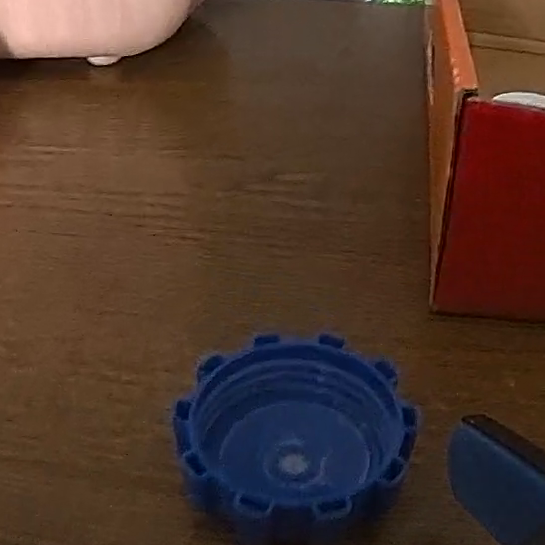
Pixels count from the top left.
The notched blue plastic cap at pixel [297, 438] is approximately fifty-one millimetres in width.
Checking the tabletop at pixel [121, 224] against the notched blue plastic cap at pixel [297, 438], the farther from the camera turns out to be the tabletop.
